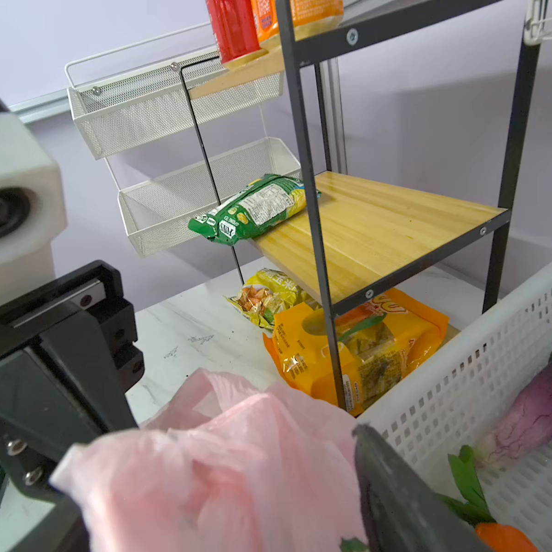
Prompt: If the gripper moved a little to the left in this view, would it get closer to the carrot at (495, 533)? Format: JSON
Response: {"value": "no"}

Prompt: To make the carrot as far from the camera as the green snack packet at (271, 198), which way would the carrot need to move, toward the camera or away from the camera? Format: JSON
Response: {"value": "away from the camera"}

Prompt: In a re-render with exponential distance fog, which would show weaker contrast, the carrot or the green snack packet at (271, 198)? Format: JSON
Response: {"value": "the green snack packet"}

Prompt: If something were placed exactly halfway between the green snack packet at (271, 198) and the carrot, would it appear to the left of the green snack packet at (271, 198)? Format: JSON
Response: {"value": "no"}

